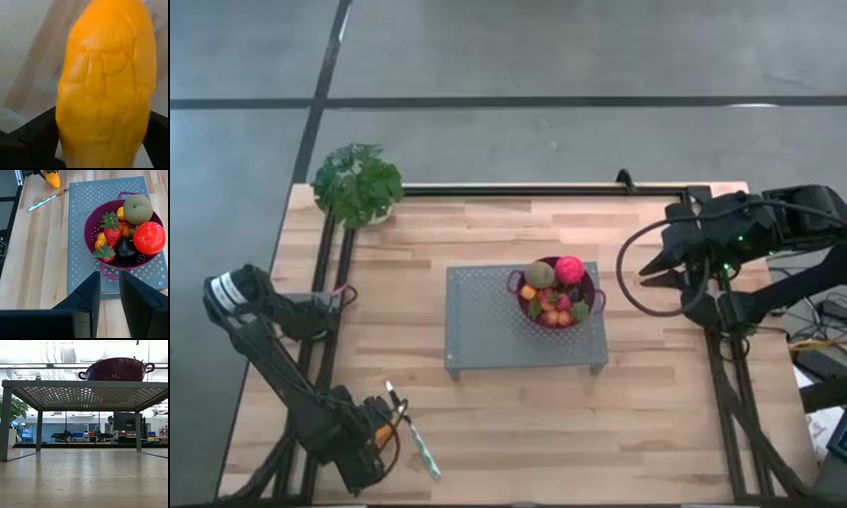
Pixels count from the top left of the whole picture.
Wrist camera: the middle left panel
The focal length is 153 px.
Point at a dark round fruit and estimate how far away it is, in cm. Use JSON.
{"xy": [125, 246], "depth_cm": 27.8}
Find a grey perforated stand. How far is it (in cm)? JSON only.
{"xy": [85, 198], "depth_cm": 41.3}
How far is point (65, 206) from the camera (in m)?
0.578
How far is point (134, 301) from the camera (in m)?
0.077
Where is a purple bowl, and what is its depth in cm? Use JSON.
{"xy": [89, 235], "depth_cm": 31.1}
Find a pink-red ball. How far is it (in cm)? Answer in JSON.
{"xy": [148, 237], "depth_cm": 24.4}
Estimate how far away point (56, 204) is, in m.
0.585
